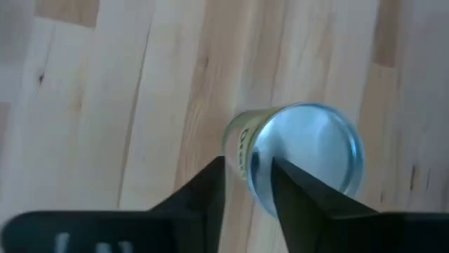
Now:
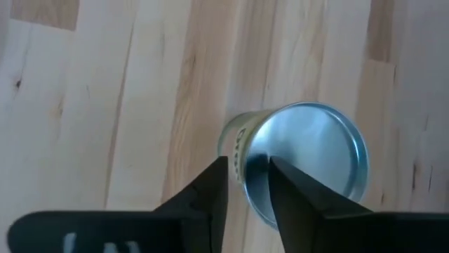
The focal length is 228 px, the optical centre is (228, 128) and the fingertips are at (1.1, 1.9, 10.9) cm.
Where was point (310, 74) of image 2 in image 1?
[317, 74]
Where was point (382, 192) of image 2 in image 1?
[381, 191]
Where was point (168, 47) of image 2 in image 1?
[183, 47]
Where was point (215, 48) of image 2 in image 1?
[227, 48]
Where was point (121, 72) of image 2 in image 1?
[137, 70]
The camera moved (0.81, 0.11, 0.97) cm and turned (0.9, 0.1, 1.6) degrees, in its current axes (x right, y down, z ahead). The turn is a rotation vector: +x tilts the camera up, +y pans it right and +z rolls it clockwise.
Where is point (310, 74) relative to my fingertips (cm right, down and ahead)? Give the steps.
Same point in image 1: (317, 74)
Lens distortion: small
Corrected for the turn = (317, 74) rotated by (-0.9, -0.1, -1.6) degrees = (315, 75)
Parallax in x = 315 − 310 = 5 px, too small to triangulate
Estimated depth ≈ 21.4 cm
Right of the camera = (x − centre x) × depth ÷ focal length = (310 − 228) × 21.4 ÷ 228 = 7.7 cm
Down from the camera = (y − centre y) × depth ÷ focal length = (74 − 128) × 21.4 ÷ 228 = -5.1 cm
From the fingertips = (right, down, depth) − fingertips = (7.7, -5.1, 21.4) − (1.1, 1.9, 10.9) = (6.6, -7.0, 10.5) cm
Between the fingers? no
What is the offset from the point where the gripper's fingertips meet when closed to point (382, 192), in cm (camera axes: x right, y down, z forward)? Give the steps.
Same point in image 1: (381, 191)
Lens distortion: small
Corrected for the turn = (381, 191) rotated by (-0.9, -0.1, -1.6) degrees = (383, 190)
Parallax in y = 190 − 192 = -2 px, too small to triangulate
Estimated depth ≈ 22.7 cm
Right of the camera ≈ 15.6 cm
Down from the camera ≈ 6.4 cm
From the fingertips = (right, down, depth) − fingertips = (15.6, 6.4, 22.7) − (1.1, 1.9, 10.9) = (14.5, 4.5, 11.8) cm
Between the fingers? no
